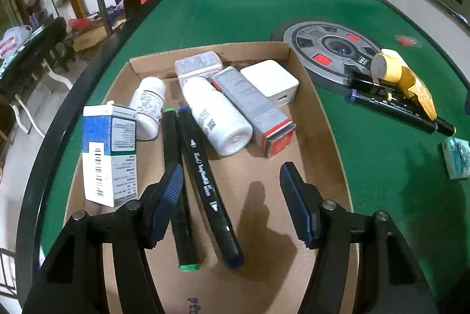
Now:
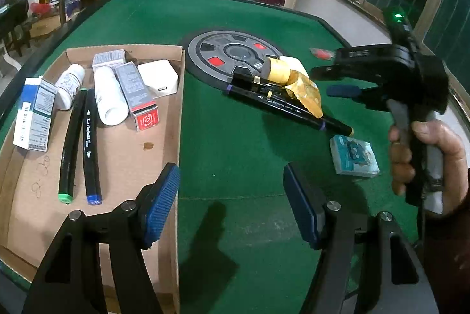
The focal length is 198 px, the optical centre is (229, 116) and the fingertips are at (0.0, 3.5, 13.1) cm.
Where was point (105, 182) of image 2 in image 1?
[242, 234]
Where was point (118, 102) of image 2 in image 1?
[238, 125]
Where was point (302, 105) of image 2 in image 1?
[421, 107]
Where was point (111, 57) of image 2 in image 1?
[202, 63]
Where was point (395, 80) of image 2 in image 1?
out of view
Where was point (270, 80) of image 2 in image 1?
[385, 80]
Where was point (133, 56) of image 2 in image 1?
[227, 59]
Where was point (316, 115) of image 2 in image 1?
[431, 117]
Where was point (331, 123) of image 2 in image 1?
[441, 124]
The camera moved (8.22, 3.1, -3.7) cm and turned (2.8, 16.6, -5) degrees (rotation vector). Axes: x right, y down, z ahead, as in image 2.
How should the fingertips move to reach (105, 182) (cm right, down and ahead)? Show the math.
Match in image 1: (242, 234)
Lens distortion: large, but it has little effect on this depth
With the camera's turn undone = (242, 234) rotated by (-2.8, -16.6, 5) degrees = (172, 250)
Parallax in y = 250 - 182 = 68 px
Pixels from centre = 250 - 116 = 134 px
Depth = (focal length * move down - pixels from centre * move ahead) / parallax = (198 * 3.1 - 134 * (-3.7)) / 68 = (613.8 - (-495.8)) / 68 = 1109.6 / 68 = 16.3 cm
Right of the camera ~ -12.6 cm
Down from the camera ~ 6.7 cm
From the fingertips = (right, down, depth) - fingertips = (-12.6, 6.7, 16.3) - (0.0, 3.5, 13.1) = (-12.6, 3.2, 3.2) cm
Is that point where the fingertips would close? no
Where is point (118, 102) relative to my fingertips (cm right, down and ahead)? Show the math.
Match in image 1: (238, 125)
Lens distortion: too large to triangulate
Depth by eye ~ 18.2 cm
Right of the camera ~ -11.6 cm
Down from the camera ~ -1.4 cm
From the fingertips = (right, down, depth) - fingertips = (-11.6, -1.4, 18.2) - (0.0, 3.5, 13.1) = (-11.6, -4.9, 5.1) cm
Is that point where the fingertips would close? no
